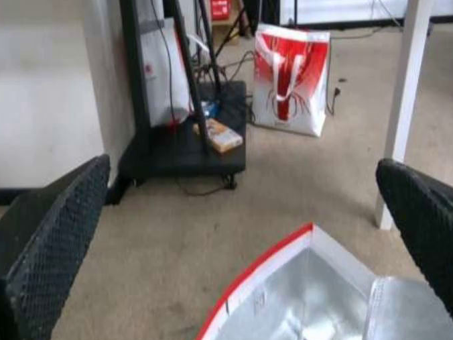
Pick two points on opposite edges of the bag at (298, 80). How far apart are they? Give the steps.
True size ~ 27.6 cm
Endpoints: (254, 78), (326, 82)
Size in pixels = sqrt((326 - 254)**2 + (82 - 78)**2) = 72 px
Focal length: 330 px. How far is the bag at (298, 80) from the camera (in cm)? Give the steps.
Distance from the camera = focal length * true size / size in pixels = 330 * 27.6 / 72 = 126.5 cm
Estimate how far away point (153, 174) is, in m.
1.02
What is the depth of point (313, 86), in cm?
118.6
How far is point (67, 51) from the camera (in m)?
0.85
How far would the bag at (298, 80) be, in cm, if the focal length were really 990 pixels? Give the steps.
Distance from the camera = focal length * true size / size in pixels = 990 * 27.6 / 72 = 379.5 cm
